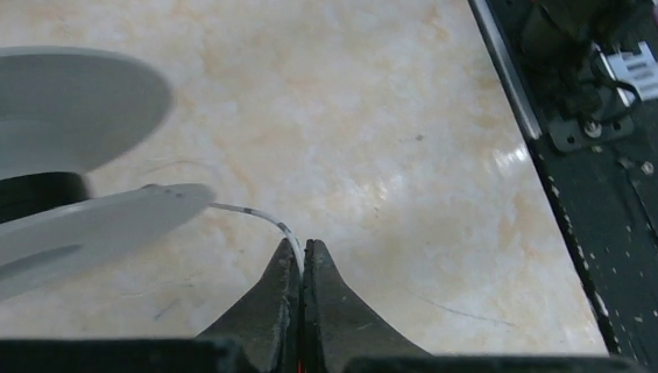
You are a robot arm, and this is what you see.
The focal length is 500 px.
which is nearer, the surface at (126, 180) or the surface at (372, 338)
It's the surface at (372, 338).
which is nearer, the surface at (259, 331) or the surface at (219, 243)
It's the surface at (259, 331).
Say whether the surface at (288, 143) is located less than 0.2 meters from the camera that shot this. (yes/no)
no
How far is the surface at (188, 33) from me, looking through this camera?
I'd say 0.487 meters.
